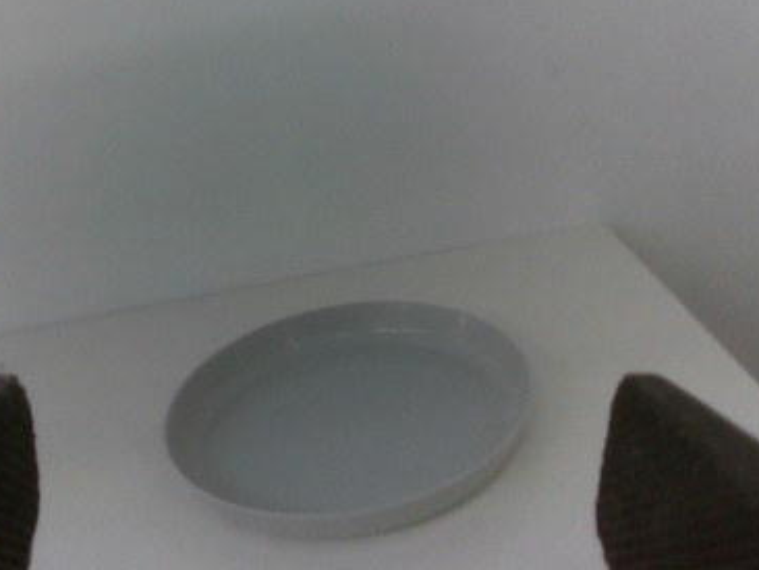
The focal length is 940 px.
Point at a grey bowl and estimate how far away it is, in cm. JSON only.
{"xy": [351, 415], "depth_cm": 48.7}
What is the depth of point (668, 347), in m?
0.506
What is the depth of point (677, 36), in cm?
62.1
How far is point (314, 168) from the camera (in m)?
0.643
